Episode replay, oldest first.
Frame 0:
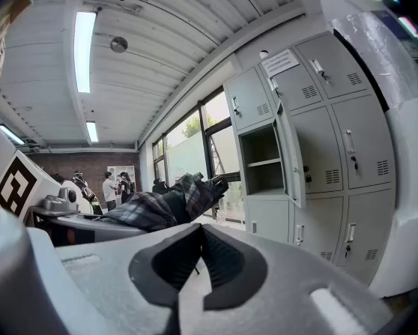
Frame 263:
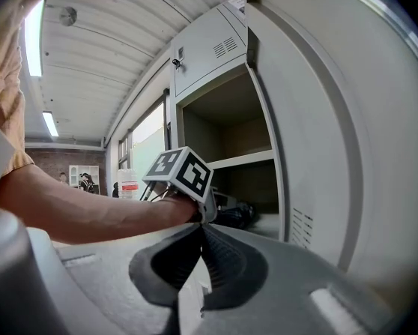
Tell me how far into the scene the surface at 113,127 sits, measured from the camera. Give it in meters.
roughly 2.45 meters

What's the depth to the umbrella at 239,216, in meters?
roughly 0.30 meters

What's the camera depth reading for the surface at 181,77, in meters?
roughly 0.34 meters

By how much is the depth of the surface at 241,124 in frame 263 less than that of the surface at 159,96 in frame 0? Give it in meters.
1.49 meters

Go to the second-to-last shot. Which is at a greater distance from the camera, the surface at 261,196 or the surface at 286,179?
the surface at 261,196

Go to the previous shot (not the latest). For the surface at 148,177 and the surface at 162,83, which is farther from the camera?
the surface at 148,177

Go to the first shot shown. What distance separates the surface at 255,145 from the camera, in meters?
roughly 1.07 meters

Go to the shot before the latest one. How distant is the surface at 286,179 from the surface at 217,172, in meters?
roughly 1.50 meters

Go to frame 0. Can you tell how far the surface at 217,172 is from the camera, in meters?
roughly 2.05 meters

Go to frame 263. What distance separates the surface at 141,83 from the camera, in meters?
roughly 1.40 meters

